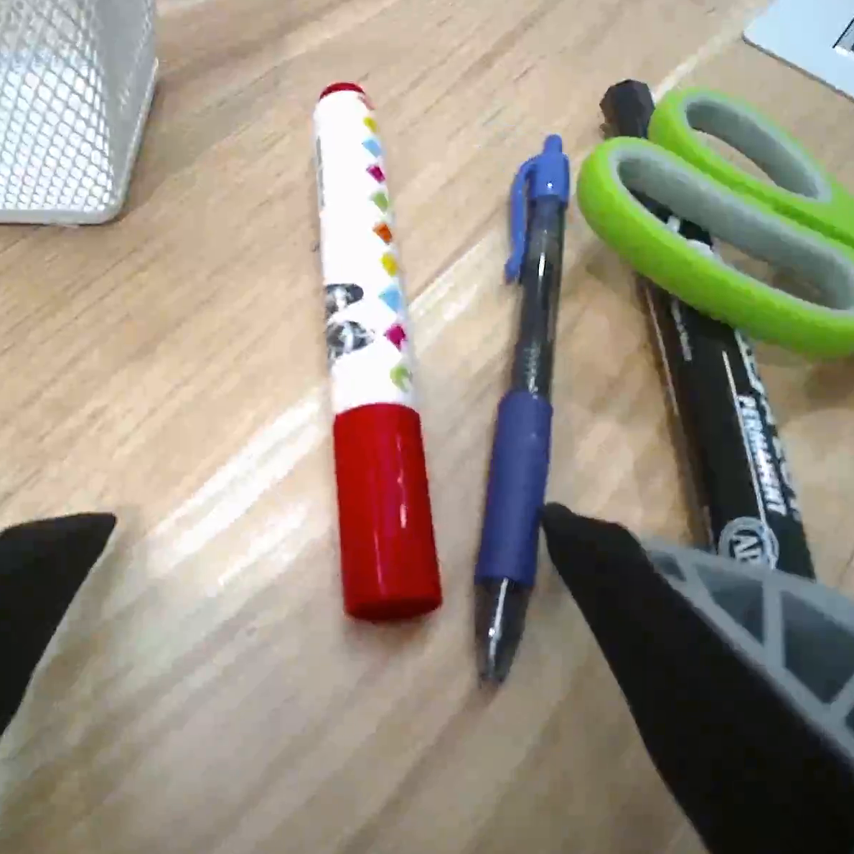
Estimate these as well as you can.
The black marker is how far from the camera?
A) 224 mm
B) 131 mm
B
Compute the real length of the red cap.
A) 37 mm
B) 244 mm
C) 70 mm
D) 130 mm
A
need width of the red cap
16 mm.
the scissors vs the red cap, which is further away
A) the red cap
B) the scissors
B
